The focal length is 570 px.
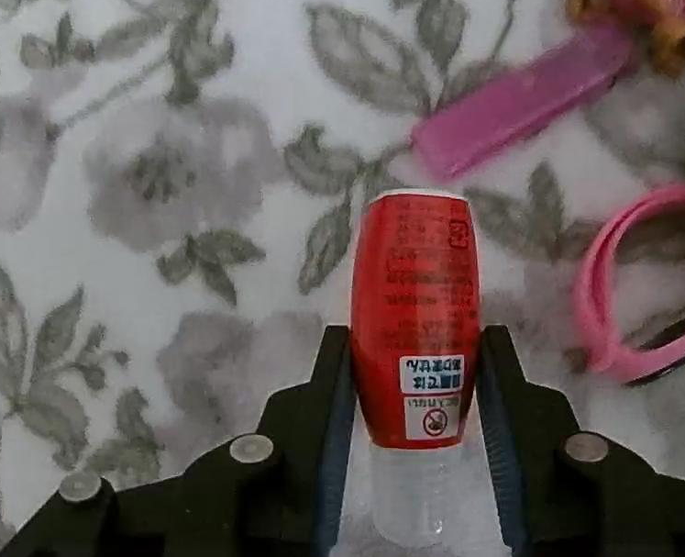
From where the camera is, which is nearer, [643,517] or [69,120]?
[643,517]

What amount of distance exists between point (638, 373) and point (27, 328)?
0.201 m

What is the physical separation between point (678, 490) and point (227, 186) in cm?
15.4

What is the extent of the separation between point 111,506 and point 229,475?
0.020 meters

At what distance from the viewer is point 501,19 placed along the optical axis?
0.175 m

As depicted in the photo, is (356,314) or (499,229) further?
(499,229)

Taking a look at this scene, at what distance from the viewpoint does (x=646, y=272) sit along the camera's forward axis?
15.3 cm

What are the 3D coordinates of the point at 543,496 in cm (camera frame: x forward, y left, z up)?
(7.6, -2.9, -3.4)

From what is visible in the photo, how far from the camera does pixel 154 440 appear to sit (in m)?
0.171

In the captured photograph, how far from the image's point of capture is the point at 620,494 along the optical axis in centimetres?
6.9

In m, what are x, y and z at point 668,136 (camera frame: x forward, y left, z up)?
(0.158, -0.106, 0.044)

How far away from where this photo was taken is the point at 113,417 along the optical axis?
0.175 m

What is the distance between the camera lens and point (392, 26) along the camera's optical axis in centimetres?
18.1

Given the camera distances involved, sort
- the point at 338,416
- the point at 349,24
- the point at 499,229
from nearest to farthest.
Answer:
1. the point at 338,416
2. the point at 499,229
3. the point at 349,24

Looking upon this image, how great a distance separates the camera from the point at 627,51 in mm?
156

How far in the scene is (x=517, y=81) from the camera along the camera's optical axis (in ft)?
0.528

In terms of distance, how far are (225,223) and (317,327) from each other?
0.148 feet
